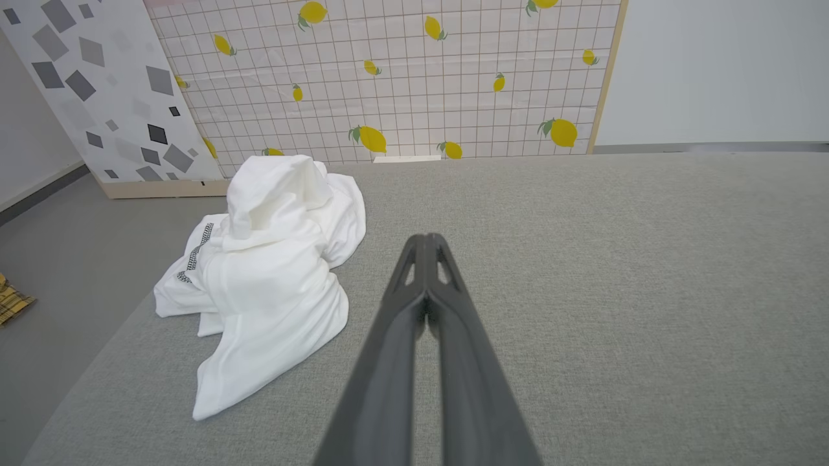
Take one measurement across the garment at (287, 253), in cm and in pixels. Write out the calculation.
Real size ≈ 26.1 cm
Edges: (197, 376), (345, 175)
Apparent size = sqrt((345 - 197)^2 + (376 - 175)^2) = 250 px
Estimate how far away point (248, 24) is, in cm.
83.1
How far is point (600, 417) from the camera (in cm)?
19.9
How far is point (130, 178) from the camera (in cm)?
115.6
